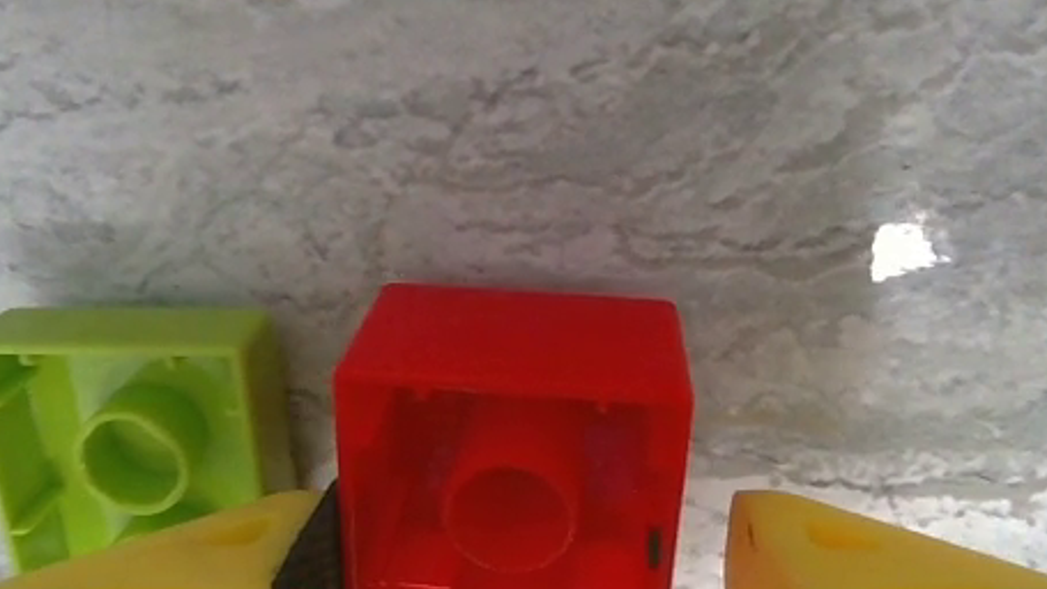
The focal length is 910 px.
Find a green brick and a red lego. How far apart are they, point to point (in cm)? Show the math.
Green brick: pixel (130, 419), depth: about 9.7 cm
Red lego: pixel (514, 424), depth: about 8.2 cm
Offset across the image: about 4.2 cm
Depth offset = 9.7 - 8.2 = 1.5 cm
Total distance = sqrt(offset across the image^2 + depth offset^2) = sqrt(4.2^2 + 1.5^2) = 4.5 cm
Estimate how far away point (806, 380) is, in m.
0.101
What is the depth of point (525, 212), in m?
0.098
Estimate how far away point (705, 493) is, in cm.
10.7
